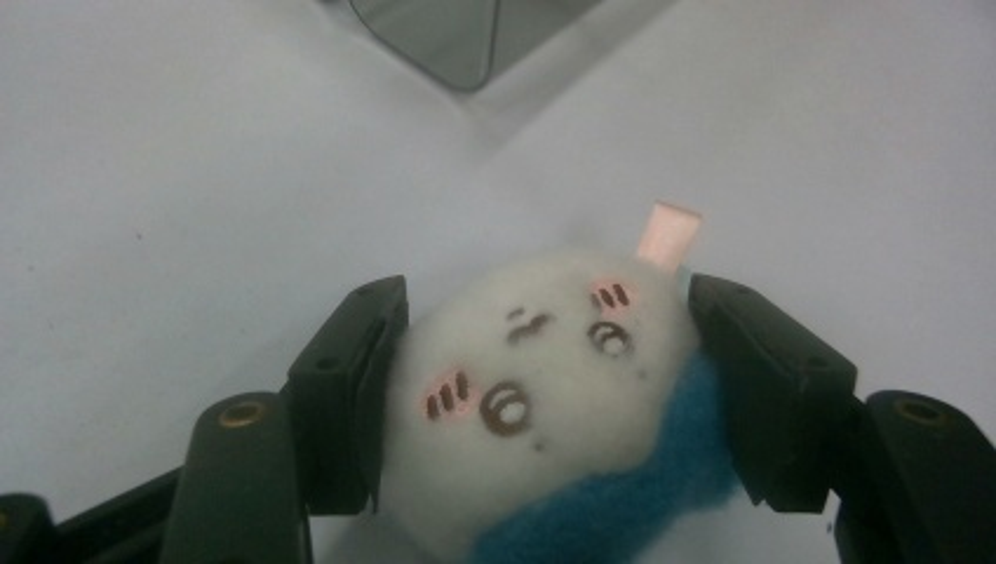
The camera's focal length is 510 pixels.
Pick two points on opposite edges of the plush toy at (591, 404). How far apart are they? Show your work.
True span ≈ 5.4 cm
Endpoints: (386, 445), (715, 380)
Span in pixels = √((715 - 386)² + (445 - 380)²) = 335 px
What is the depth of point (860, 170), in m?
0.169
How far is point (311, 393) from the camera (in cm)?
6.8
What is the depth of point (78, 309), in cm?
11.7
